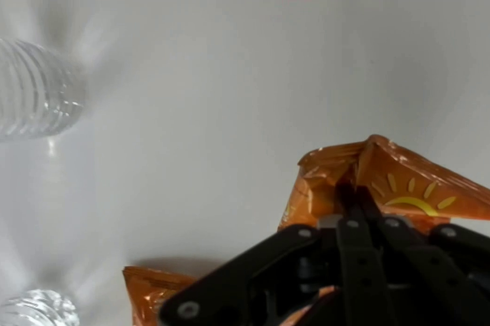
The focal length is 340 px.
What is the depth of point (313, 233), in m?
0.119
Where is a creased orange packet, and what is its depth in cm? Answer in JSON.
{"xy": [153, 285], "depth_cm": 26.9}
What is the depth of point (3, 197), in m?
0.272
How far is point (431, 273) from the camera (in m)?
0.092
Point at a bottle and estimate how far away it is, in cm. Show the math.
Pixel: (37, 80)
Endpoints: (38, 46), (38, 137)
Size in the image = 137 - 46 = 91 px
True size ≈ 6.0 cm
Distance from the camera = focal length · true size / size in the image = 340 · 6.0 / 91 = 22.4 cm
